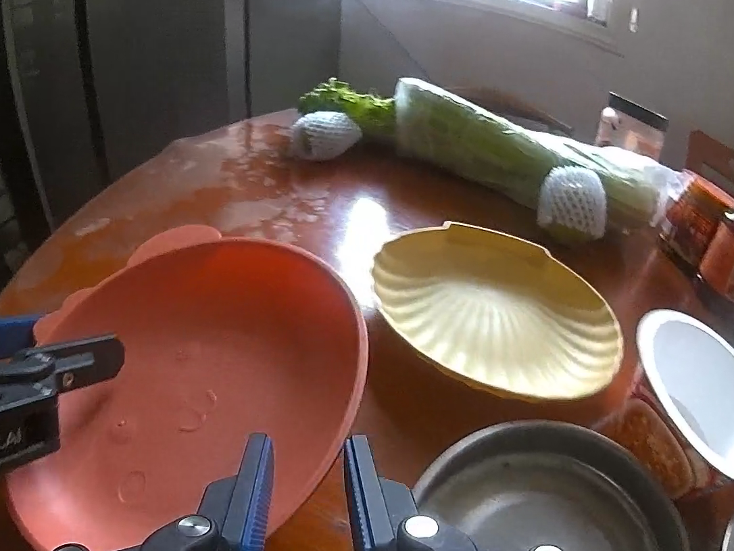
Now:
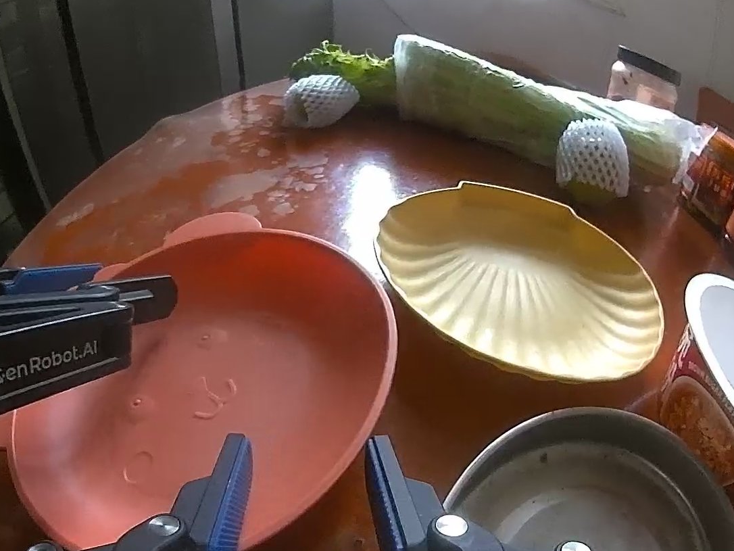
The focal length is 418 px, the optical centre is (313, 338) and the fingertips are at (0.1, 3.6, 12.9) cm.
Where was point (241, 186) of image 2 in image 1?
[248, 213]
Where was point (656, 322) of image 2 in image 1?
[614, 352]
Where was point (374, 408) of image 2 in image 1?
[349, 412]
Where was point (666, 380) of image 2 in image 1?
[622, 402]
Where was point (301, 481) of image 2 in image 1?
[289, 483]
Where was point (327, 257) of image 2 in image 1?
[307, 268]
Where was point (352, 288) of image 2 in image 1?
[330, 298]
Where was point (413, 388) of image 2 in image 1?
[389, 395]
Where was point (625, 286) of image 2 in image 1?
[589, 320]
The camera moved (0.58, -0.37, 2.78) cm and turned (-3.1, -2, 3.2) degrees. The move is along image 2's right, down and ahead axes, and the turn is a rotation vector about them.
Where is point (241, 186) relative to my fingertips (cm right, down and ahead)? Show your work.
Same point in image 1: (248, 213)
Lens distortion: too large to triangulate
Depth by eye ≈ 28.0 cm
Right of the camera ≈ -5.1 cm
Down from the camera ≈ -10.7 cm
From the fingertips = (right, down, depth) - fingertips = (-5.1, -10.7, 28.0) - (0.1, 3.6, 12.9) = (-5.2, -14.3, 15.1) cm
Would closing now pinch that exact spot? no
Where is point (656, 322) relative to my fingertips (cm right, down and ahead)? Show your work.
Same point in image 1: (614, 352)
Lens distortion: too large to triangulate
Depth by eye ≈ 14.9 cm
Right of the camera ≈ 16.4 cm
Down from the camera ≈ -0.8 cm
From the fingertips = (right, down, depth) - fingertips = (16.4, -0.8, 14.9) - (0.1, 3.6, 12.9) = (16.3, -4.4, 2.0) cm
Would closing now pinch that exact spot? no
